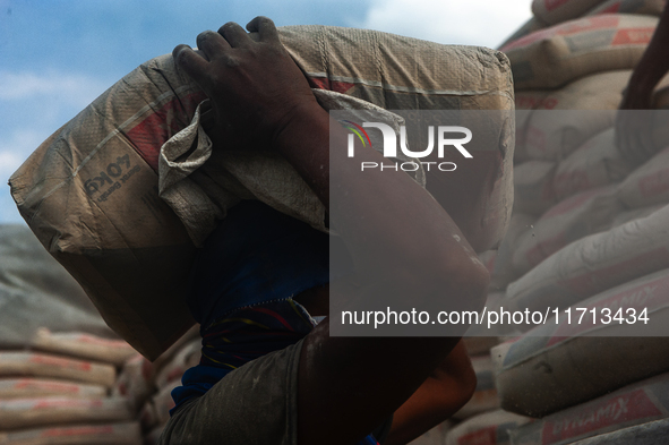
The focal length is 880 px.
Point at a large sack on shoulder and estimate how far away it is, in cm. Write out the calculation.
Location: (160, 104)
Edge pixels: (37, 237), (503, 57)
Size in the image = sqrt((503 - 37)^2 + (237 - 57)^2) = 500 px
Real size ≈ 56.0 cm
Distance from the camera = focal length * real size / size in the image = 880 * 56.0 / 500 = 98.6 cm
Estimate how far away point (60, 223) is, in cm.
96.3
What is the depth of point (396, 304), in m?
0.819
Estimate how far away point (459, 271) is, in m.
0.805
